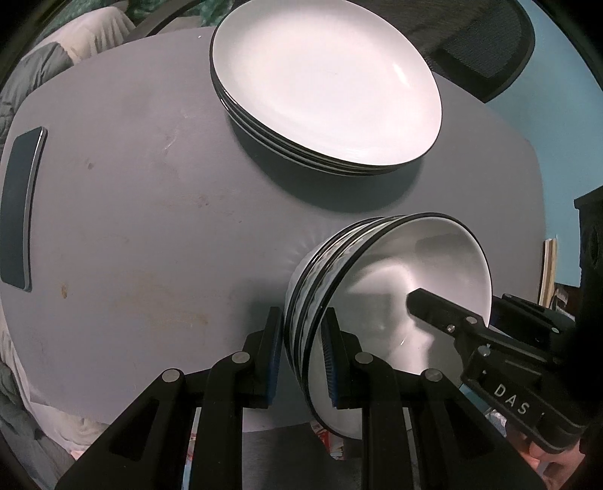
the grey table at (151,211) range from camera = 12.7 cm
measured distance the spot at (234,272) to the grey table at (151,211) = 7.0 cm
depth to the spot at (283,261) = 15.0 cm
